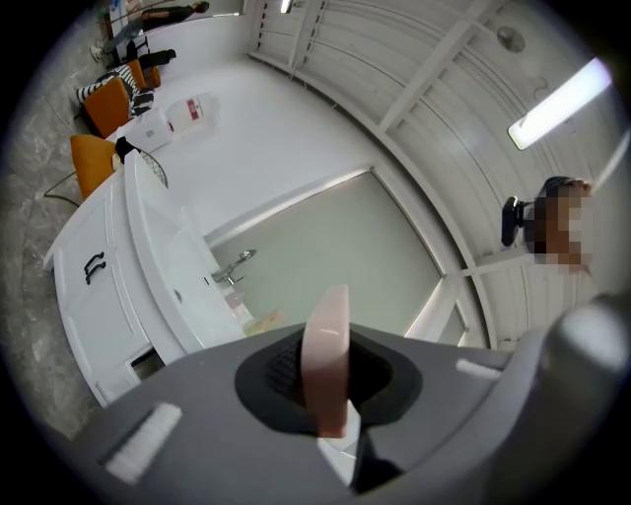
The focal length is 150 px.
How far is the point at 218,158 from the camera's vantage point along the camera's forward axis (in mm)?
886

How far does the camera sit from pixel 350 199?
4.390 ft

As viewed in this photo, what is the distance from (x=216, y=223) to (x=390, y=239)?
4.753ft

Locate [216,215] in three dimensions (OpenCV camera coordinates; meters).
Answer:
(-0.609, -0.216, 0.789)

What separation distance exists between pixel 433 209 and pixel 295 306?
1.82 meters

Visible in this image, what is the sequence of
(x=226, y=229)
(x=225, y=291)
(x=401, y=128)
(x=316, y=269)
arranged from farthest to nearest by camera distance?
(x=401, y=128) → (x=316, y=269) → (x=226, y=229) → (x=225, y=291)

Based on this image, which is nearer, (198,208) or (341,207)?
(198,208)

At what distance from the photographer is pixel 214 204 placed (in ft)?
2.63

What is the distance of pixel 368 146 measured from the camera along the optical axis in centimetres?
144.1

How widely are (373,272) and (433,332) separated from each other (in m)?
0.83

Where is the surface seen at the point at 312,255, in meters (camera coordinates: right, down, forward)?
(-0.036, 0.035, 1.074)

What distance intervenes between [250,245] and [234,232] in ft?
0.48

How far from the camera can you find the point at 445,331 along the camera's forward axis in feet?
4.37

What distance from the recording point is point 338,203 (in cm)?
127.9

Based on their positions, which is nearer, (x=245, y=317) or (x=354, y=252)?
(x=245, y=317)

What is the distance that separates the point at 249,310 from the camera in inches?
33.17

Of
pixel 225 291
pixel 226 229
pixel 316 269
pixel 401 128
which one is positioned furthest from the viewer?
pixel 401 128

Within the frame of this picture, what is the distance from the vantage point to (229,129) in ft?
3.23

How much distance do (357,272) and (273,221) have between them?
0.76m

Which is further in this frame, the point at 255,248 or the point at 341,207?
the point at 341,207

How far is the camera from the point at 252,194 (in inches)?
35.11

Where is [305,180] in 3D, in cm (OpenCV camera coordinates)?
(-8.8, -53.0, 104.1)

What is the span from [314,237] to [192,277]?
0.82 meters
